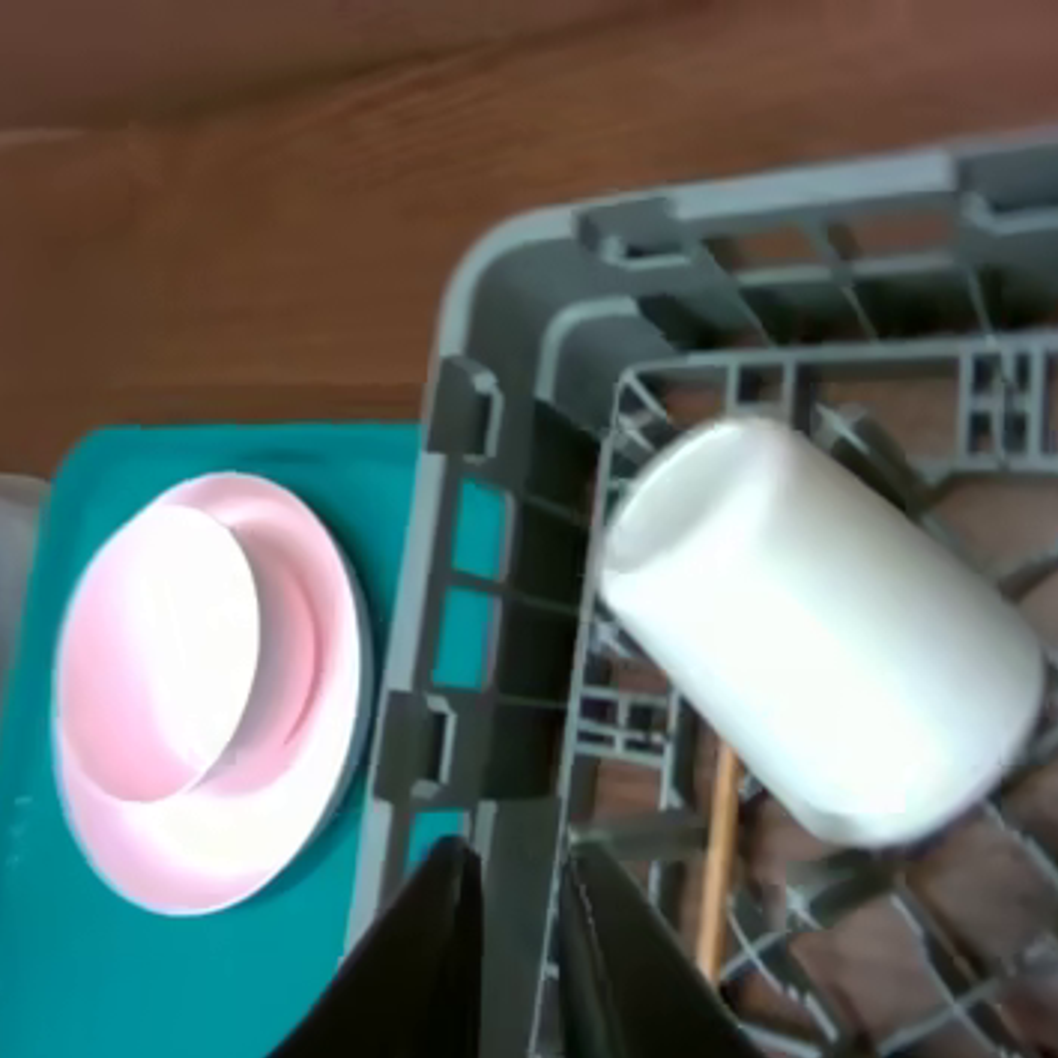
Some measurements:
**If the robot picked up the cream cup, would it need to carry it left or right to reach the pink plate @ <315, 721>?**
left

**The teal tray @ <16, 898> stays where it is. Does the cream cup need to move up or down in the image to get there?**
down

**If the robot picked up the pink plate @ <315, 721>, which horizontal direction would it need to carry it to reach the teal tray @ <16, 898>?**
left

**With fingers that open to 110 millimetres, is the cream cup too wide for the gripper to close around it? Return a boolean.**
false

**Please say whether the small bowl @ <168, 644> appears left or right of the cream cup in the photo.**
left

**which direction in depth does the cream cup travel to get to the pink plate @ <315, 721>: farther from the camera or closer to it?**
farther

**Toward the grey dish rack @ <494, 390>, how far does the cream cup @ <823, 632> need to go in each camera direction: left/right, up/down, forward/back? Answer in mm.**
left 68 millimetres, up 62 millimetres, forward 89 millimetres

**To land on the teal tray @ <16, 898>, should the small bowl @ <168, 644> move up or down on screen?**
down

